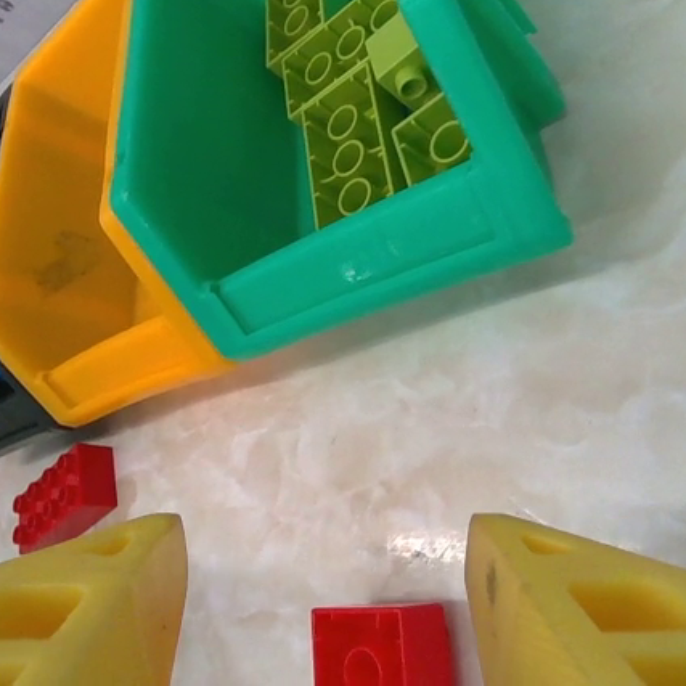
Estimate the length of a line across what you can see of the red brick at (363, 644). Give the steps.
Actual size ≈ 3.7 cm
Endpoints: (314, 644), (450, 644)
Apparent size = 450 - 314 = 136 px
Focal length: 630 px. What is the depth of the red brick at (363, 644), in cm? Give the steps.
Distance from the camera = focal length × actual size / apparent size = 630 × 3.7 / 136 = 17.1 cm
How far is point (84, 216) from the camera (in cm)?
32.4
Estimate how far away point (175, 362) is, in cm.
23.5
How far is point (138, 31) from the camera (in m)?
0.224
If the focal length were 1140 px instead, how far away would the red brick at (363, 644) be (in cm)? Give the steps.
Distance from the camera = focal length × actual size / apparent size = 1140 × 3.7 / 136 = 31.0 cm
